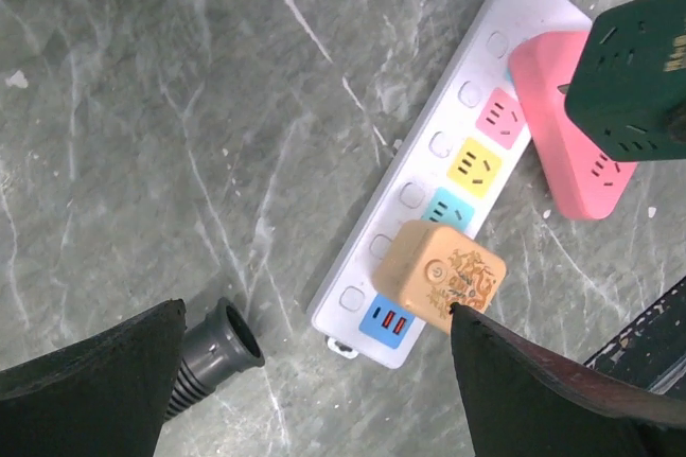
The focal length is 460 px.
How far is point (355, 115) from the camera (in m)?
0.340
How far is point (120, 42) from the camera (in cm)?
30.2
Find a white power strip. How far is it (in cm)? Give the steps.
Position in the image: (440, 186)
Edge pixels: (400, 147), (494, 201)
Size in pixels = sqrt((494 - 400)^2 + (201 - 147)^2) = 108 px
True size: about 8.0 cm
Depth = focal length * true size / size in pixels = 460 * 8.0 / 108 = 34.1 cm
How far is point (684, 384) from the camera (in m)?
0.424
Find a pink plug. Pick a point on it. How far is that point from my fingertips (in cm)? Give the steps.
Where the fingertips would meet: at (316, 311), depth: about 14.9 cm
Pink plug: at (587, 179), depth: about 32.0 cm
Forward = object depth - fingertip depth = 32.0 - 14.9 = 17.1 cm
Right of the fingertips: about 18.4 cm
Down from the fingertips: about -7.2 cm
Distance = sqrt(forward^2 + right^2 + down^2) = sqrt(17.1^2 + 18.4^2 + (-7.2)^2) = 26.1 cm
